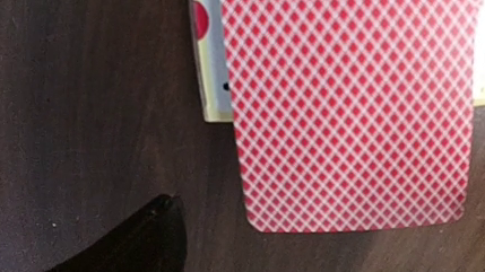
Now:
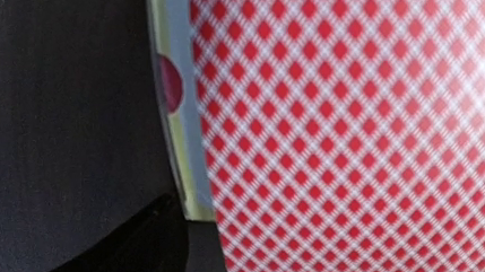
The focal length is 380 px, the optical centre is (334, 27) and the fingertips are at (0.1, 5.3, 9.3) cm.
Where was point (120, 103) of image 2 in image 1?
[158, 49]
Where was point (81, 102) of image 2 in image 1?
[128, 51]
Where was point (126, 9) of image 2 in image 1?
out of view
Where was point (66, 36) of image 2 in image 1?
[119, 2]
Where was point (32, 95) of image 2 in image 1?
[87, 50]
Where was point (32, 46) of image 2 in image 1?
[90, 12]
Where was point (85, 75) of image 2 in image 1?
[133, 30]
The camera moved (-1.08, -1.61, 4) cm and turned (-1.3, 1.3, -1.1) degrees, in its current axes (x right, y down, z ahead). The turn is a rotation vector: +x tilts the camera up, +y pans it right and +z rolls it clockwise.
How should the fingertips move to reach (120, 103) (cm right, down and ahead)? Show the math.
Match in image 1: (158, 49)
Lens distortion: too large to triangulate
Depth by eye ≈ 8.9 cm
Right of the camera ≈ -5.7 cm
Down from the camera ≈ 2.0 cm
Offset = (right, down, depth) - fingertips = (-5.7, 2.0, 8.9) - (0.1, 5.3, 9.3) = (-5.8, -3.3, -0.4) cm
Would closing now pinch that exact spot? no
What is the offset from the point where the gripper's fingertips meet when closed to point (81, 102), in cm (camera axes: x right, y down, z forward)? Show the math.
Match in image 1: (128, 51)
Lens distortion: too large to triangulate
Depth by eye ≈ 8.9 cm
Right of the camera ≈ -7.0 cm
Down from the camera ≈ 2.1 cm
Offset = (right, down, depth) - fingertips = (-7.0, 2.1, 8.9) - (0.1, 5.3, 9.3) = (-7.1, -3.2, -0.4) cm
Would closing now pinch that exact spot? no
